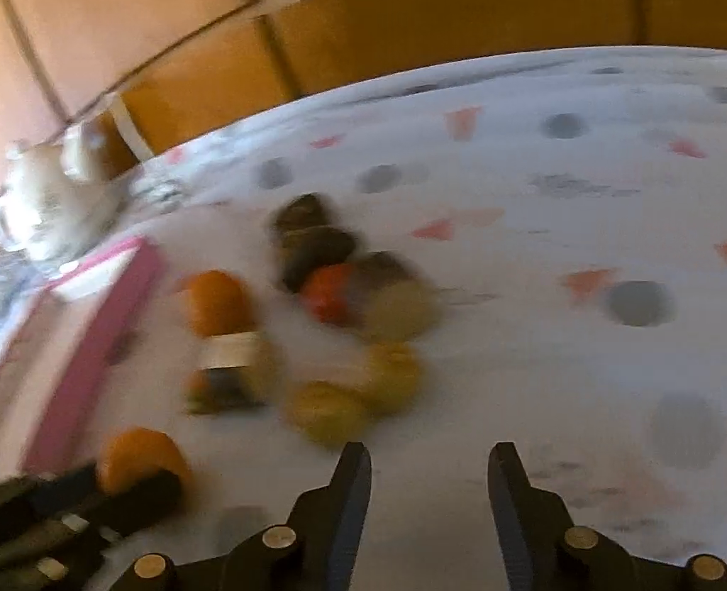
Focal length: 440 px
What depth does the camera see the surface at (421, 493) at? Reply in plain English.

Around 13.7 cm.

For the surface at (463, 285) and the surface at (418, 55), whose distance to the camera is larger? Reply in plain English.

The surface at (418, 55) sits farther back.

Looking at this photo, what's the depth of the surface at (501, 262)? Reply in plain English.

I'd say 20.7 cm.

What depth does the camera see the surface at (308, 1) at? Reply in plain English.

Maybe 39.3 cm.

Is the surface at (228, 369) or the surface at (567, 401) the nearer one? Reply in plain English.

The surface at (567, 401), by the look of it.

How far is the surface at (308, 1) from the surface at (228, 369)? Reply in plain English.

Looks like 40.9 cm.

Roughly how far is the surface at (463, 285) from the surface at (418, 55) in the actual scene? Reply in plain English.

Approximately 32.7 cm.

